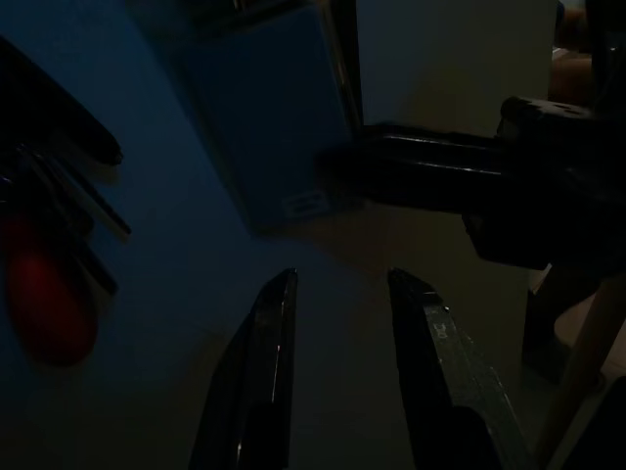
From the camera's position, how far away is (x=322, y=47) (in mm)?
134

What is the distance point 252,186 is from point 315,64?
0.06m

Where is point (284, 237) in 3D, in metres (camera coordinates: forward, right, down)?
(0.191, -0.014, 0.000)

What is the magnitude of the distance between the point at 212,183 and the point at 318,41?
2.61 inches

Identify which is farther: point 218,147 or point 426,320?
point 218,147

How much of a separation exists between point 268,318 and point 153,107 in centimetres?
9.2

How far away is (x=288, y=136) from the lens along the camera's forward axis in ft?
0.51

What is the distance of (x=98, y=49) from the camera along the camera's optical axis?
12.1 cm

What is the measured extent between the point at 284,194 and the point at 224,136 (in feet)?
0.11

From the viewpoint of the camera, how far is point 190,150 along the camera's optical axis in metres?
0.15

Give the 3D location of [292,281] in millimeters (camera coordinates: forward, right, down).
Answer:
(108, -6, 12)

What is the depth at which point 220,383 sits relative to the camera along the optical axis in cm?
7.5

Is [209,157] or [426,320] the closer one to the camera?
[426,320]

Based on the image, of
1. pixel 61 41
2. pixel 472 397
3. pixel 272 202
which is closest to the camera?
pixel 472 397

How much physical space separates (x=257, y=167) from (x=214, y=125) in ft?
0.08

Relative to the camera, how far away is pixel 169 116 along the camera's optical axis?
0.14m

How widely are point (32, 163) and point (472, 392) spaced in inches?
5.12

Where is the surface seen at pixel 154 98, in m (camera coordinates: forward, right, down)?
(0.135, -0.055, -0.047)

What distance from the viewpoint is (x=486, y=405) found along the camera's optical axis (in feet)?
0.21

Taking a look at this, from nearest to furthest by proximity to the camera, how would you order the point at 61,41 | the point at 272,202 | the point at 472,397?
1. the point at 472,397
2. the point at 61,41
3. the point at 272,202

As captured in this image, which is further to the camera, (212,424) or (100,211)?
(100,211)

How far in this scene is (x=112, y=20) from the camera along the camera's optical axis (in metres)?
0.12

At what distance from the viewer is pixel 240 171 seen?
163mm
